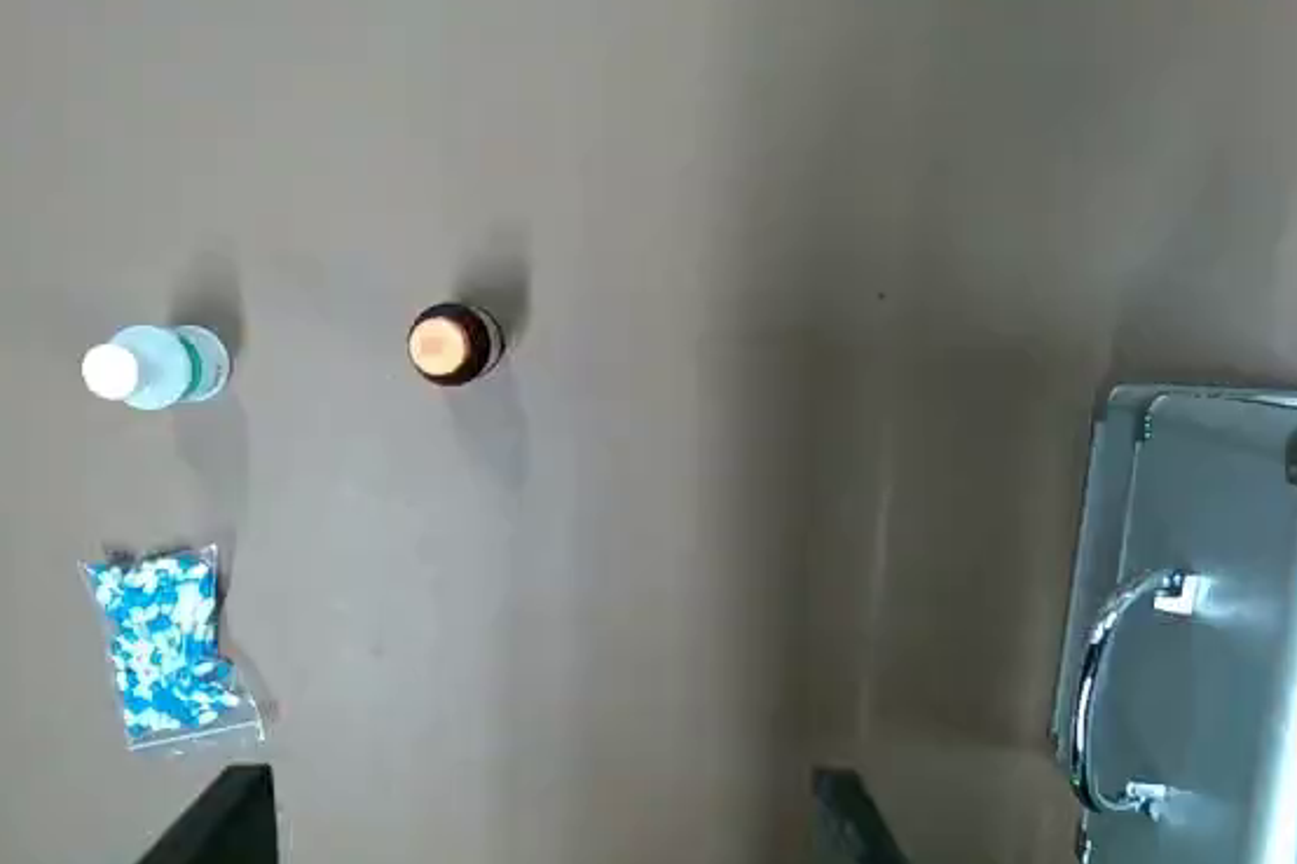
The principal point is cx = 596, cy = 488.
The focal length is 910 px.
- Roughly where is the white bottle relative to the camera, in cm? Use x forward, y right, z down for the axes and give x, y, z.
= (47.5, -23.5, -6.3)
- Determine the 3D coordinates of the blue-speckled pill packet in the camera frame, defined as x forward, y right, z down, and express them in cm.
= (59.0, -26.9, 13.8)
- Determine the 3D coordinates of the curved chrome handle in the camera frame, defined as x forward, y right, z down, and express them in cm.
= (38.5, 24.4, 4.2)
